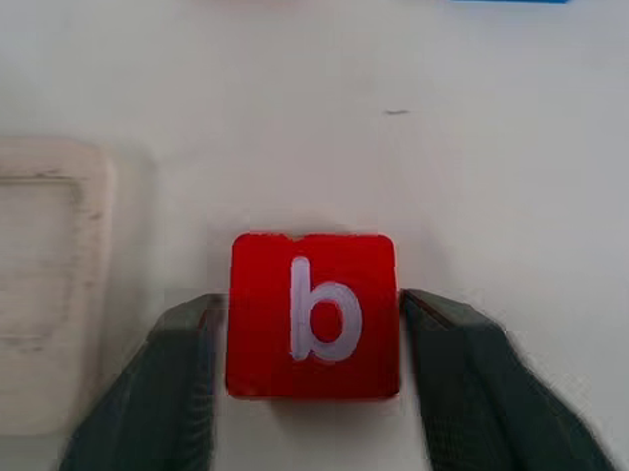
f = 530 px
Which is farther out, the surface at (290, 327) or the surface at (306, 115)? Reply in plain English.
I'd go with the surface at (306, 115).

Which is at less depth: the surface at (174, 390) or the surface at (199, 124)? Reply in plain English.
The surface at (174, 390) sits closer.

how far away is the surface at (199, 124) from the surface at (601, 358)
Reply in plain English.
Somewhere around 102 mm.

